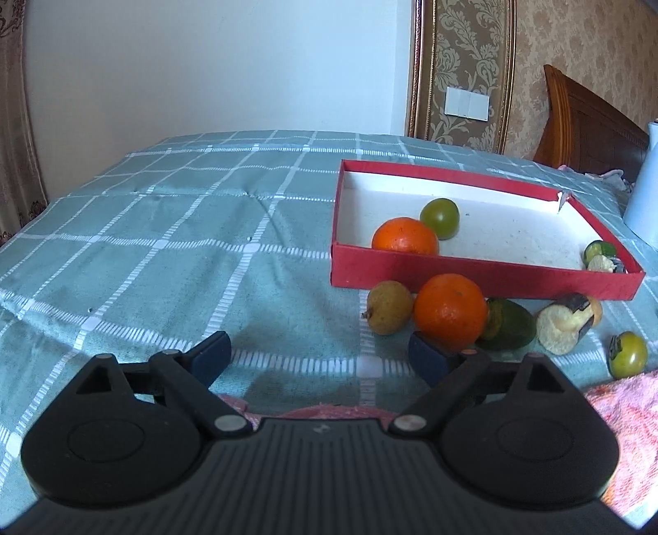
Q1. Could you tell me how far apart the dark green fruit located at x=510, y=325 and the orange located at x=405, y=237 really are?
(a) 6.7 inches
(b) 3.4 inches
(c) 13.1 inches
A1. b

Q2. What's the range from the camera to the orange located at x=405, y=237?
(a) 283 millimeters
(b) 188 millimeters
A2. b

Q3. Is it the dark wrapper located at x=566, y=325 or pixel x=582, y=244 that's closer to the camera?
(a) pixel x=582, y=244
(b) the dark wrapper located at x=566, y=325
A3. b

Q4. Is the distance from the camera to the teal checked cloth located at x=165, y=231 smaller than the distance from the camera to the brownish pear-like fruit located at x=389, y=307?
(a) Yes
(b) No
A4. b

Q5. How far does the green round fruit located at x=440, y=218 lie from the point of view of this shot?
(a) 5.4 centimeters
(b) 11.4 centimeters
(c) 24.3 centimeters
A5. c

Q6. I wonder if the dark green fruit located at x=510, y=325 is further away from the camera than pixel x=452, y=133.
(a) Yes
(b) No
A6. b

